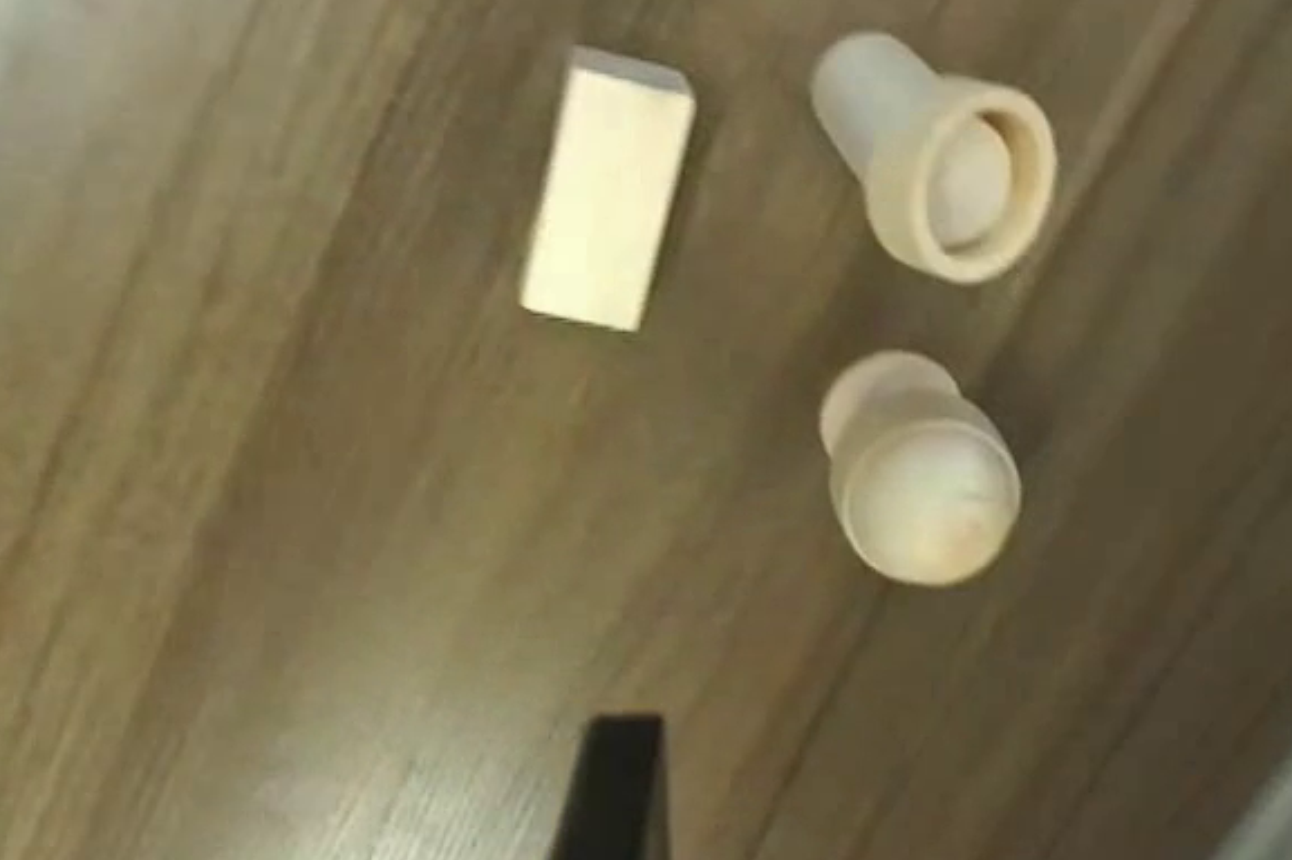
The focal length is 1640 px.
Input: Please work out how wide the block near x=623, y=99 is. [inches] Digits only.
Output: 1.2
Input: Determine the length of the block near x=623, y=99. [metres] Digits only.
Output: 0.064
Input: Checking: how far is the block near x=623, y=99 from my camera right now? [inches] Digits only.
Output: 15.2
